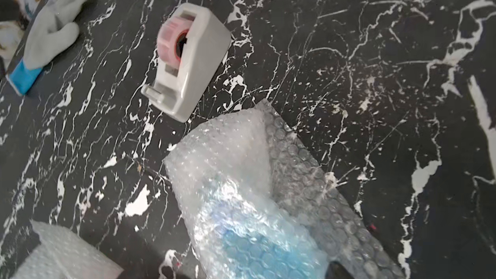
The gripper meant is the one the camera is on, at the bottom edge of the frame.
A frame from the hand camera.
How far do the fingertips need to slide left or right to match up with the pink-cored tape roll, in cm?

Left 6.9 centimeters.

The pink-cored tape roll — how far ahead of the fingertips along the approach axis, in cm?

~21.8 centimeters.

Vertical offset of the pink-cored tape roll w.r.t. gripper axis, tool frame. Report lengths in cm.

Up 4.2 centimeters.

